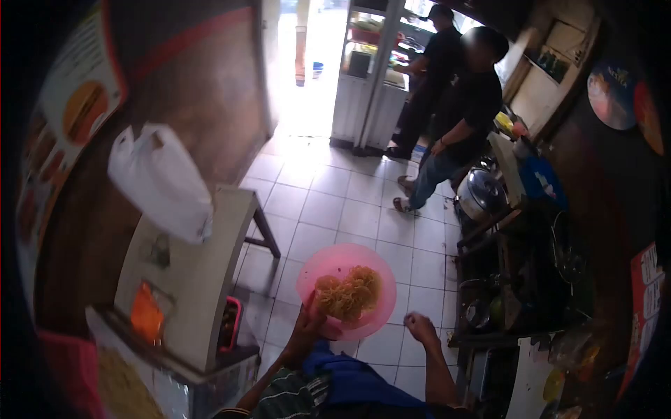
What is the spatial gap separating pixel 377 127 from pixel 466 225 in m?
1.126

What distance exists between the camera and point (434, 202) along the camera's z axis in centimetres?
174.6

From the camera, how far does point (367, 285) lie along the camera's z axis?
0.461m

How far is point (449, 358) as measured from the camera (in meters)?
1.160

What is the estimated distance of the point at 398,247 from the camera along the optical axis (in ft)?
5.072

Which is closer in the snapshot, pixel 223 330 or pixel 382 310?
pixel 382 310

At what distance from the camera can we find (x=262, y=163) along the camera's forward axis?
1.808 metres

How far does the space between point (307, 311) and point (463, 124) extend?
106.7cm

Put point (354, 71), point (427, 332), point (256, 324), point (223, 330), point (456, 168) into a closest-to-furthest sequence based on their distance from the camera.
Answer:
point (427, 332) < point (223, 330) < point (256, 324) < point (354, 71) < point (456, 168)

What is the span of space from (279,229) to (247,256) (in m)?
0.299

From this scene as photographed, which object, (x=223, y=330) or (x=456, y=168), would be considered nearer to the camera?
(x=223, y=330)

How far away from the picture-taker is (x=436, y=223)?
5.501 feet

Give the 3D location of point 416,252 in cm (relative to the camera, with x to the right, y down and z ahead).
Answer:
(54.7, 26.5, 153.3)

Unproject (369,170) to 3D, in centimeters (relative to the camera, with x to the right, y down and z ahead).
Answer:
(22.9, -41.5, 185.3)

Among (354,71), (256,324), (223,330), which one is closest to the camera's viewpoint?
(223,330)

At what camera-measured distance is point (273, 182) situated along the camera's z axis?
5.597 ft

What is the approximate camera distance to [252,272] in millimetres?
1308

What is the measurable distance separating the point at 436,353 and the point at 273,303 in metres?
1.089

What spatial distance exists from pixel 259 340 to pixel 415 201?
4.872 ft

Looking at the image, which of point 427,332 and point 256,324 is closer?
point 427,332

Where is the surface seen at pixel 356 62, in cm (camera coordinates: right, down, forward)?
(9.4, -111.0, 124.0)

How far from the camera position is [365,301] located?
0.445 metres

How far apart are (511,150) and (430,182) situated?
0.828 meters
